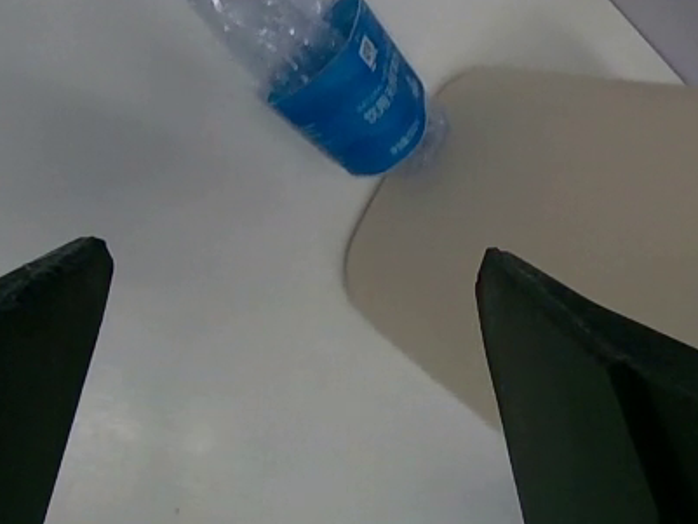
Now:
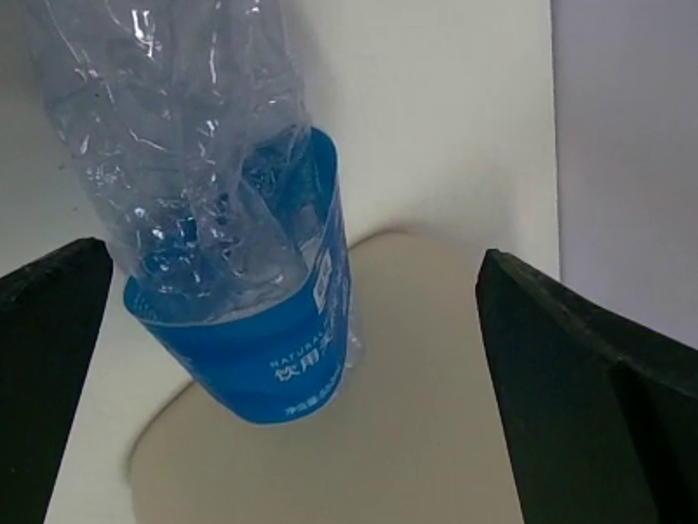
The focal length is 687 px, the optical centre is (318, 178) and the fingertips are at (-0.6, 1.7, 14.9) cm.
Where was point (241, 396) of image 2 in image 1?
[356, 145]
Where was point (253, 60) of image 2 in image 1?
out of view
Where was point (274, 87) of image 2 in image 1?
out of view
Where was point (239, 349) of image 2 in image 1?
[331, 101]
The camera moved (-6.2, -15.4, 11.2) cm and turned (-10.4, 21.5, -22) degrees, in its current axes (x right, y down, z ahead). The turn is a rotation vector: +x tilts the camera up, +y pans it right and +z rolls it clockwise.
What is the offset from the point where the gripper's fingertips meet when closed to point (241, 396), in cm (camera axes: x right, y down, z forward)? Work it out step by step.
Same point in image 1: (356, 145)
Lens distortion: small
With the camera's turn undone = (356, 145) rotated by (10.4, -21.5, 22) degrees = (130, -19)
Parallax in y = -19 - 396 = -415 px
Pixels from centre = -19 - 178 = -197 px
Depth = (focal length * move down - pixels from centre * move ahead) / parallax = (687 * (-15.4) - (-197) * 11.2) / (-415) = (-10579.8 - (-2206.4)) / (-415) = -8373.4 / (-415) = 20.2 cm
Right of the camera = (x - centre x) * depth / focal length = (241 - 318) * 20.2 / 687 = -2.3 cm
Down from the camera = (y - centre y) * depth / focal length = (396 - 178) * 20.2 / 687 = 6.4 cm
Offset = (right, down, depth) - fingertips = (-2.3, 6.4, 20.2) - (-0.6, 1.7, 14.9) = (-1.7, 4.7, 5.3) cm
Would the fingertips close on that exact spot? no
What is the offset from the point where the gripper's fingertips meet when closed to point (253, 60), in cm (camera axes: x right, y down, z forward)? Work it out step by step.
Same point in image 1: out of view, so can't triangulate
Depth by eye ~ 15.0 cm
Right of the camera = (x - centre x) * depth / focal length = (253 - 318) * 15.0 / 687 = -1.4 cm
Down from the camera = (y - centre y) * depth / focal length = (60 - 178) * 15.0 / 687 = -2.6 cm
Offset = (right, down, depth) - fingertips = (-1.4, -2.6, 15.0) - (-0.6, 1.7, 14.9) = (-0.8, -4.3, 0.1) cm
Would the fingertips close on that exact spot? no
